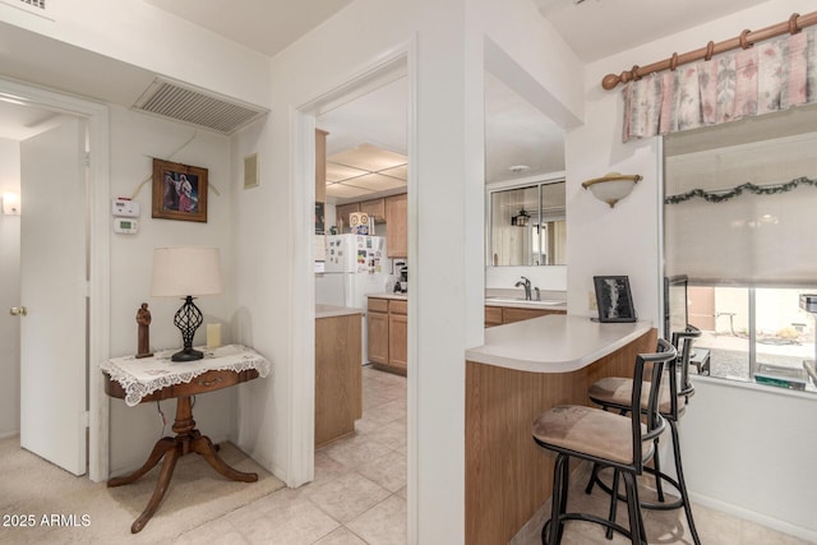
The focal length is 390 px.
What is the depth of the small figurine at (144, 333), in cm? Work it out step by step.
Edges: (143, 302), (144, 357)
True size ≈ 31.4 cm
Apparent size = √((144 − 143)² + (357 − 302)²) = 55 px
Depth = focal length × true size / apparent size = 390 × 31.4 / 55 = 222.7 cm
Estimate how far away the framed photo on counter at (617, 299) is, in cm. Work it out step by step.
Edges: (614, 275), (614, 322)
True size ≈ 25.9 cm
Apparent size = 322 − 275 = 47 px
Depth = focal length × true size / apparent size = 390 × 25.9 / 47 = 214.9 cm
